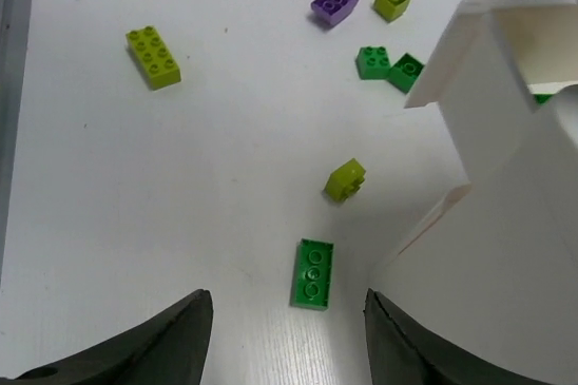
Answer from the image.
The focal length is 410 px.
Prompt: Does a rightward nudge carry the dark green lego @ column 406, row 70 toward the centre or away from the centre of the image?
A: away from the centre
B: toward the centre
Response: A

Prompt: Which way, left or right, should you tell someone standing in front of the camera and facing it to turn so the dark green lego @ column 406, row 70 is straight ahead?
A: right
B: left
Response: B

